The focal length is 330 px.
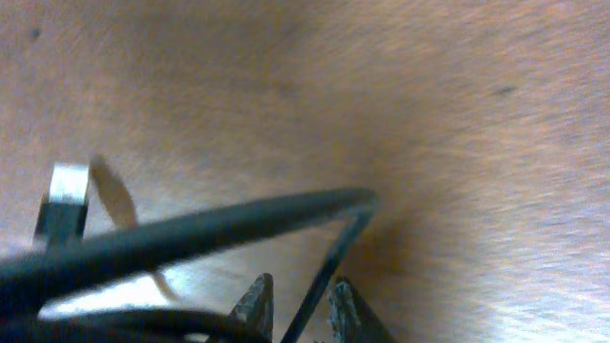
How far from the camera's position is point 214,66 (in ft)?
0.395

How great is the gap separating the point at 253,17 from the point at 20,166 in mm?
130

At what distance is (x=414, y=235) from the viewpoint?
0.096m

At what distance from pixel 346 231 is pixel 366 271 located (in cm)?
1.4

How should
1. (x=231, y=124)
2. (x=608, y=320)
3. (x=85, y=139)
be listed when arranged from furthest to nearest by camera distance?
(x=85, y=139) > (x=231, y=124) > (x=608, y=320)

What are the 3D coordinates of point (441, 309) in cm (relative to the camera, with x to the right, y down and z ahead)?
(4.0, 4.0, 9.3)

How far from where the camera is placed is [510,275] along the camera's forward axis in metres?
0.088

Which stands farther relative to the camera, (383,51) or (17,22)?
(17,22)

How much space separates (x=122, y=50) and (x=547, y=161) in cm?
15.6

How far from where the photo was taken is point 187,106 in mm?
123

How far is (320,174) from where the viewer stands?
0.106 metres

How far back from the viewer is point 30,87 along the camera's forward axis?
15.1 cm

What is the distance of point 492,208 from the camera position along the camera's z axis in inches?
3.55

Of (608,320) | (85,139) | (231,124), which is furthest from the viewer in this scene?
(85,139)

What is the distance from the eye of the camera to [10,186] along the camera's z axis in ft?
0.501

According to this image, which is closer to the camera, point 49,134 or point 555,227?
point 555,227

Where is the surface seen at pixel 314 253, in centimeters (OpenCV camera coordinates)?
(0.3, 2.7, 10.6)

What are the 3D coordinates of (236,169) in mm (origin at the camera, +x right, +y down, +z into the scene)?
(-24, -1, 116)

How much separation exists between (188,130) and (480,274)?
0.354ft

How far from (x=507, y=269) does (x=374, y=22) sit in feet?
0.271

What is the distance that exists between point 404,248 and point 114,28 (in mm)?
143

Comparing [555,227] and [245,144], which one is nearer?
[555,227]

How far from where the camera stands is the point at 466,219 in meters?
0.092
